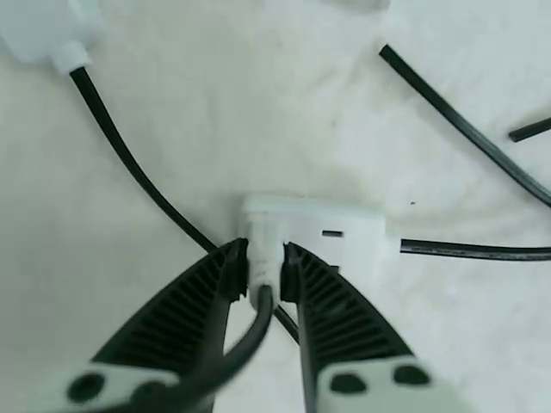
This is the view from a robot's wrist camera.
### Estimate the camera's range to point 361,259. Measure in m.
Around 0.144 m.

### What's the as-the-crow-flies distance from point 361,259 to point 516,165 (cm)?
Around 6.7 cm.

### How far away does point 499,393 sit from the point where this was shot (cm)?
Around 15.9 cm.

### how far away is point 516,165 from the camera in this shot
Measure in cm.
Around 14.4 cm.

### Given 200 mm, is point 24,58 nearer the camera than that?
Yes.

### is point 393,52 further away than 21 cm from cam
No.

